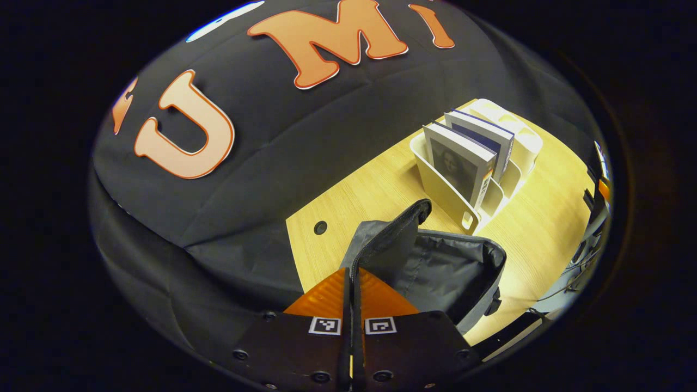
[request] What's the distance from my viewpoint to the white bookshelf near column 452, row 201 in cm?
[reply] 35.2 cm
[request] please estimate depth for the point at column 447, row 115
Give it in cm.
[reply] 30.9 cm
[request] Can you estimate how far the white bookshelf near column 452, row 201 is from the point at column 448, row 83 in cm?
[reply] 55.7 cm
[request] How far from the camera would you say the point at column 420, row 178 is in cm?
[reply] 52.6 cm
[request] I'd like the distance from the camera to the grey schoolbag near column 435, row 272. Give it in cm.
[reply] 32.8 cm
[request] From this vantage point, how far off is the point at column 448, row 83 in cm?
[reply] 45.4 cm
